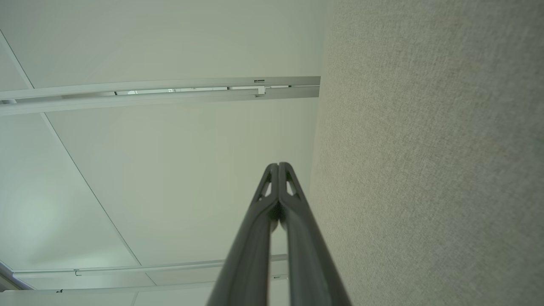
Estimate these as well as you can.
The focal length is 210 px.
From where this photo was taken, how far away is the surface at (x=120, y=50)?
The depth is 58.8 centimetres.
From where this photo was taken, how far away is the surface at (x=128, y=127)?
The depth is 68.7 centimetres.
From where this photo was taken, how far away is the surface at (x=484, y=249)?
The depth is 11.9 centimetres.
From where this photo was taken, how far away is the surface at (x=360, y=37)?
The depth is 24.9 centimetres.
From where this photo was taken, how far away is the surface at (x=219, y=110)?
The depth is 69.5 centimetres.
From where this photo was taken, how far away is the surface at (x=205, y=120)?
The depth is 70.6 centimetres.
